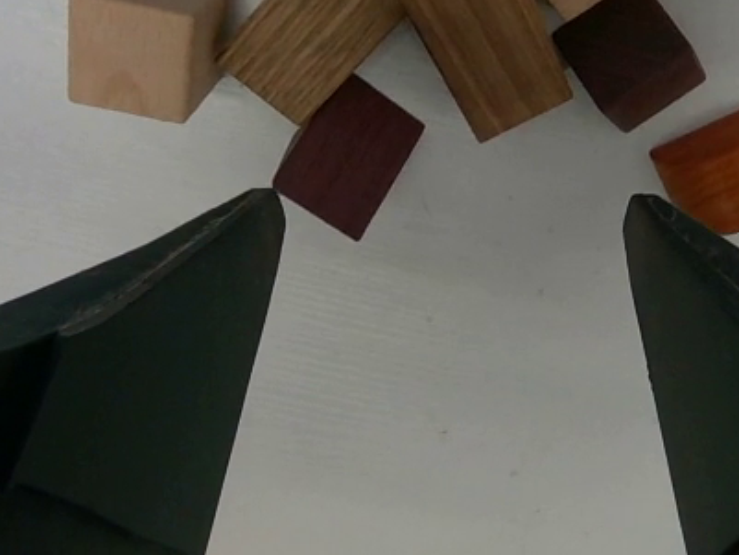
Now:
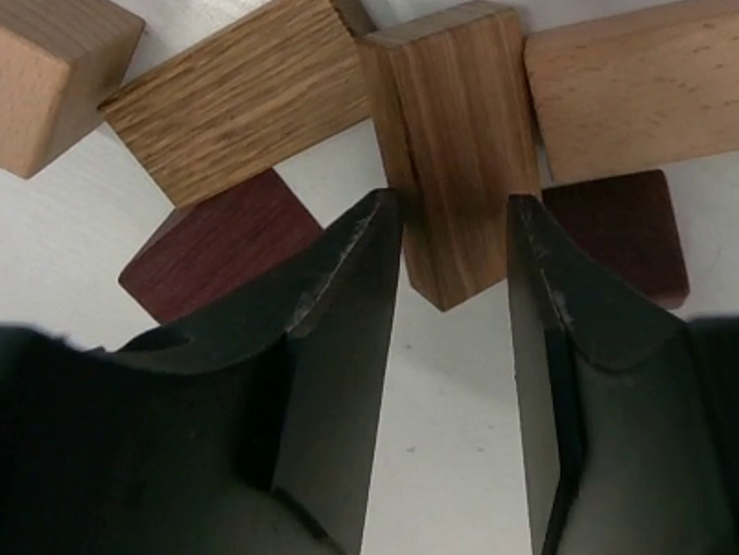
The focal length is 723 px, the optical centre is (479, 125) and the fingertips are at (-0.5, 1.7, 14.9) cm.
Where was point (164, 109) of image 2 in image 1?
[266, 43]
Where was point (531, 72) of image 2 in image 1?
out of view
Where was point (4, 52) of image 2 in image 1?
[143, 23]
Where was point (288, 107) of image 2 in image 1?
[359, 9]
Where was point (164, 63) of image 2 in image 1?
[255, 9]
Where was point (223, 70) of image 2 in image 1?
out of view
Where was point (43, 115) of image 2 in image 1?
[183, 65]
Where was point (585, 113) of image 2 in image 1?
out of view
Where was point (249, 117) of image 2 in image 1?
[332, 27]
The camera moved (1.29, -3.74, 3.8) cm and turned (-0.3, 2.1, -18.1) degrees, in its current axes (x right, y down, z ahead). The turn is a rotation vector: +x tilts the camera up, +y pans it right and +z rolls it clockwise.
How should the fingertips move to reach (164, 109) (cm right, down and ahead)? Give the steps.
Same point in image 1: (266, 43)
Lens distortion: small
With the camera's turn undone = (266, 43) rotated by (0.3, -2.1, 18.1) degrees = (274, -29)
Parallax in y = -29 − 109 = -138 px
Pixels from centre = -29 − 125 = -154 px
Depth = (focal length × move down − pixels from centre × move ahead) / parallax = (723 × (-3.74) − (-154) × 3.8) / (-138) = (-2704.02 − (-585.2)) / (-138) = -2118.82 / (-138) = 15.4 cm
Right of the camera = (x − centre x) × depth / focal length = (164 − 479) × 15.4 / 723 = -6.7 cm
Down from the camera = (y − centre y) × depth / focal length = (109 − 125) × 15.4 / 723 = -0.3 cm
Offset = (right, down, depth) − fingertips = (-6.7, -0.3, 15.4) − (-0.5, 1.7, 14.9) = (-6.2, -2.0, 0.5) cm
Between the fingers? no
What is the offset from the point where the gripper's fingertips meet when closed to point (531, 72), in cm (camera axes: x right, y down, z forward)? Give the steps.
Same point in image 1: out of view, so can't triangulate
Estimated depth ≈ 14.6 cm
Right of the camera = (x − centre x) × depth / focal length = (531 − 479) × 14.6 / 723 = 1.1 cm
Down from the camera = (y − centre y) × depth / focal length = (72 − 125) × 14.6 / 723 = -1.1 cm
Offset = (right, down, depth) − fingertips = (1.1, -1.1, 14.6) − (-0.5, 1.7, 14.9) = (1.6, -2.8, -0.3) cm
Between the fingers? no
